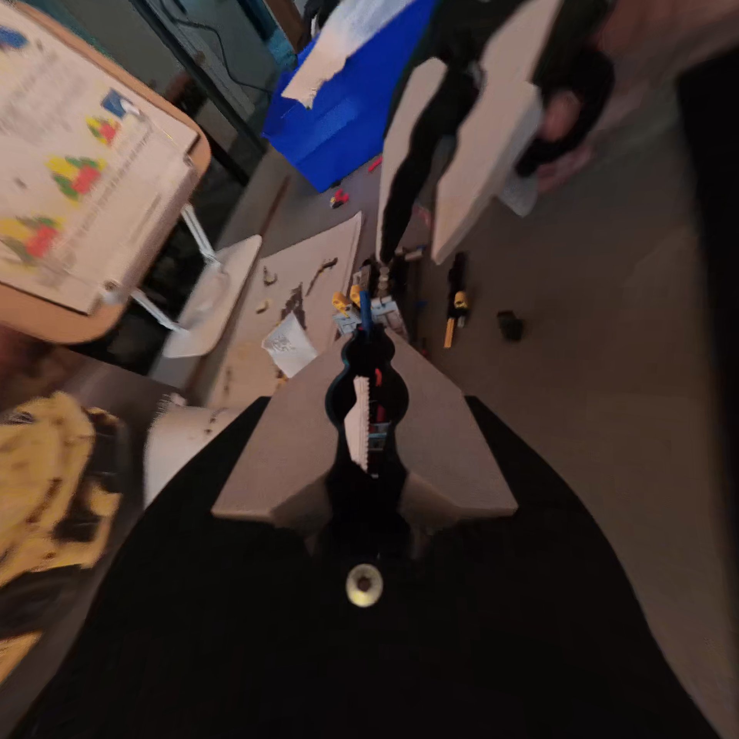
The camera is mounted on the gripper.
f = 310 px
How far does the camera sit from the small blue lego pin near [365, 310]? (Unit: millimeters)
144 millimeters
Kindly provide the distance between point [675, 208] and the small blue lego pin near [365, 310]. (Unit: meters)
0.202 meters
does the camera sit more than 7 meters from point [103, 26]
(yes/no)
no
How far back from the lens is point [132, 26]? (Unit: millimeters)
3159 millimeters
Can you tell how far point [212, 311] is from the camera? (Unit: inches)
19.4 inches
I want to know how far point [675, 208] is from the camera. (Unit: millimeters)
186 millimeters
